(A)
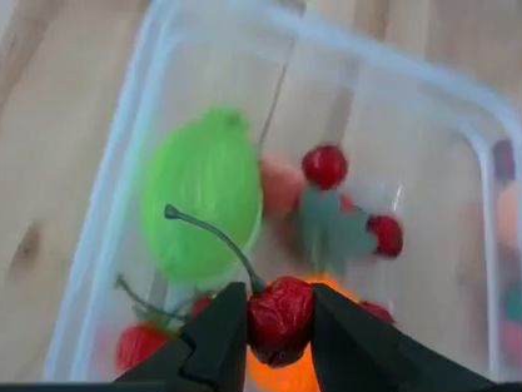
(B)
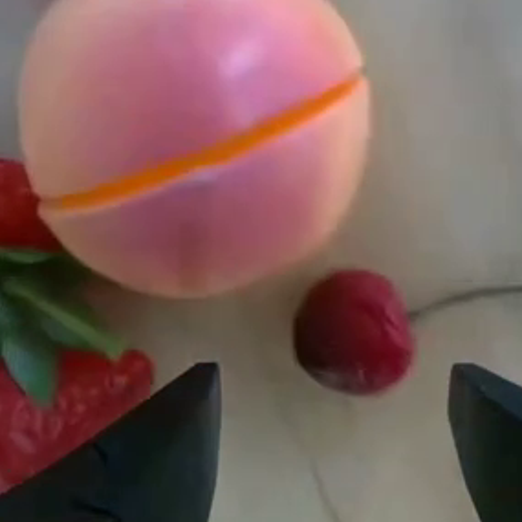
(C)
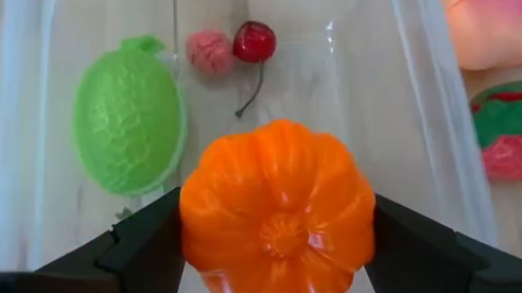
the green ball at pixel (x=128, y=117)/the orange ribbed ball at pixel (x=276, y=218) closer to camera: The orange ribbed ball
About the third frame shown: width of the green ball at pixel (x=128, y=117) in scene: 5.0 cm
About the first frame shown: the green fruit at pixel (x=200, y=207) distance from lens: 14.8 cm
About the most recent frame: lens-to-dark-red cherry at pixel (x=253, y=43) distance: 18.2 cm
